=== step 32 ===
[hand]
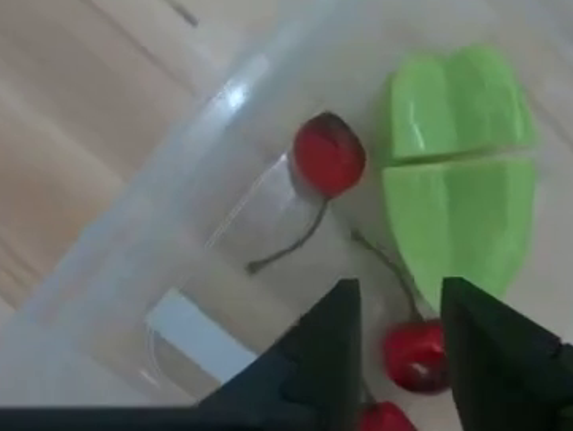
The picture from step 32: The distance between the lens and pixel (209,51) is 16 cm.
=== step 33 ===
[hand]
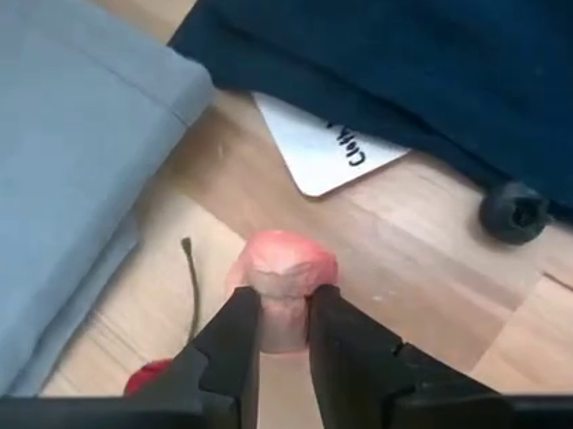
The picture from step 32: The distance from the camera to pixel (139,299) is 15 cm.
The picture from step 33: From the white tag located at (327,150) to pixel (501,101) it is 4 cm.
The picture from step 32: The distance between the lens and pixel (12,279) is 15 cm.
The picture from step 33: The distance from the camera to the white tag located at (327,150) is 13 cm.
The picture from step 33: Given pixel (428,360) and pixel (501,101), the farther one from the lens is pixel (501,101).
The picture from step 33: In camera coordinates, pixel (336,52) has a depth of 13 cm.
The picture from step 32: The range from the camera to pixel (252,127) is 16 cm.
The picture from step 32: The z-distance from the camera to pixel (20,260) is 15 cm.
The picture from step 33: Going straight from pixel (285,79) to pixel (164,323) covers 8 cm.
